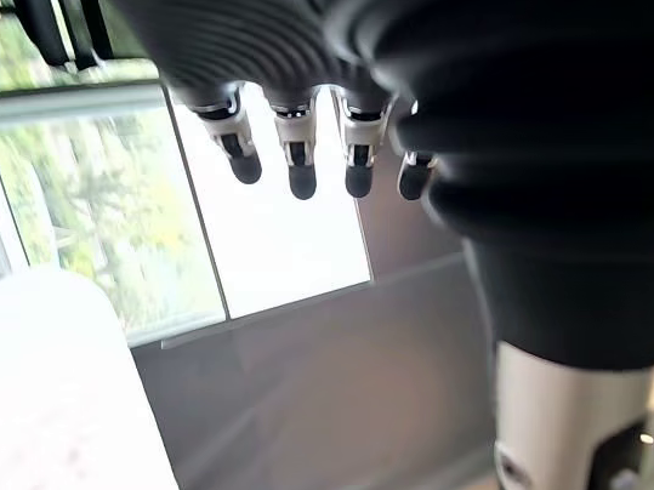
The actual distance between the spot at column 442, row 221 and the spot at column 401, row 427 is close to 61 in.
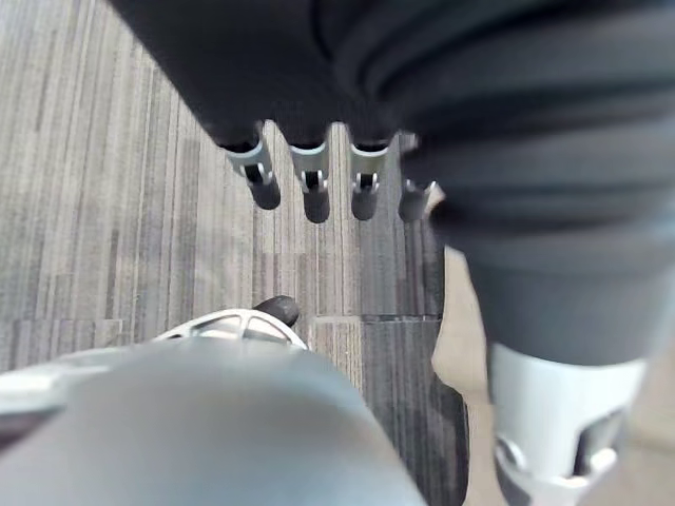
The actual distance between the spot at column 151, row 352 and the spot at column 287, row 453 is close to 3 in.
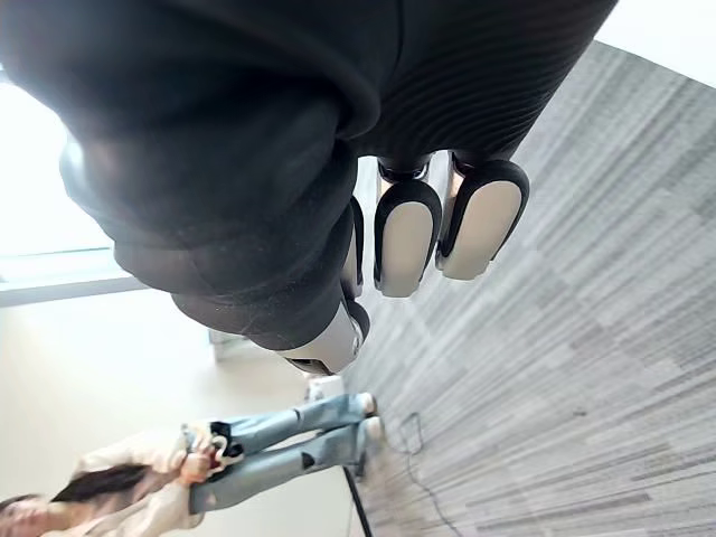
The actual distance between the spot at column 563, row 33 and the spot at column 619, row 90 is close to 31 in.
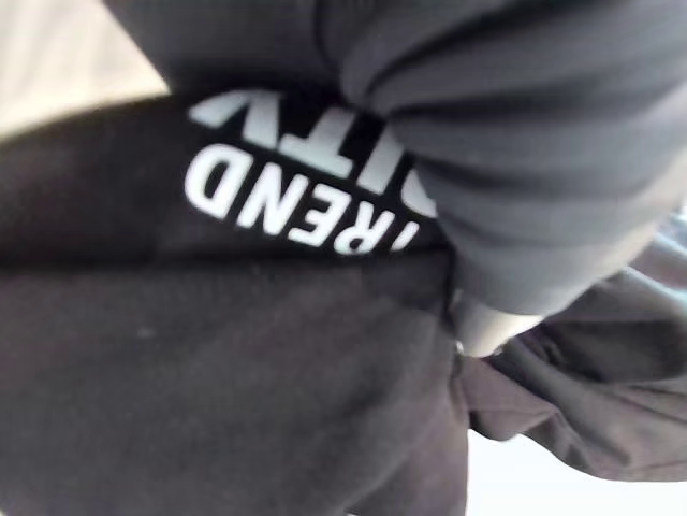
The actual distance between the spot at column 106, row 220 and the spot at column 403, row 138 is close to 3 in.
